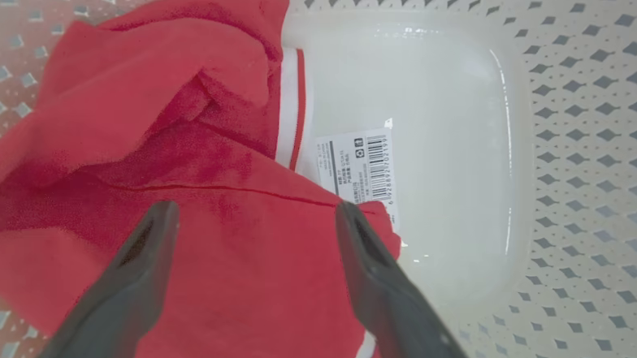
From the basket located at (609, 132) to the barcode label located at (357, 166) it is twelve centimetres.
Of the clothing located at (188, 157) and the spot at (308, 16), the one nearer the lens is the clothing located at (188, 157).
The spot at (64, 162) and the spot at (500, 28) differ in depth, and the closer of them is the spot at (64, 162).
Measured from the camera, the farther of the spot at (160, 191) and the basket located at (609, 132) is the basket located at (609, 132).
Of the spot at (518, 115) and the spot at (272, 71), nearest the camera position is the spot at (272, 71).
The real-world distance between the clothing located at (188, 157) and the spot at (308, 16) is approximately ten centimetres.
